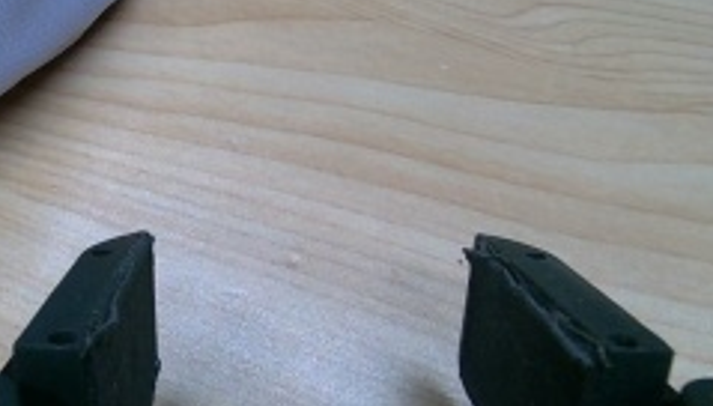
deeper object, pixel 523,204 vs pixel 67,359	Pixel 523,204
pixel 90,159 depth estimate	0.137 m
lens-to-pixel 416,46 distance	0.171 m
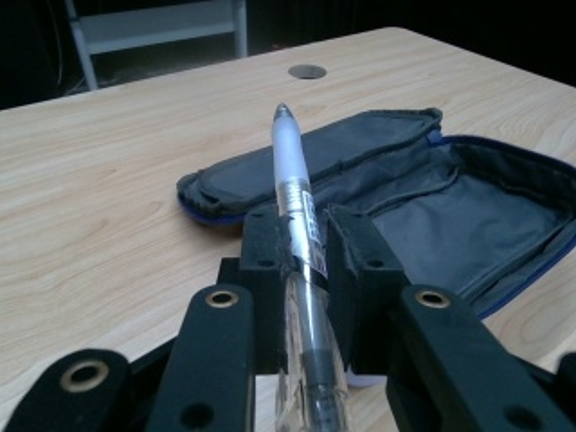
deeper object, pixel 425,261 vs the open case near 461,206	The open case near 461,206
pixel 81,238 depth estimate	0.267 m
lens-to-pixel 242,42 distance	1.829 m
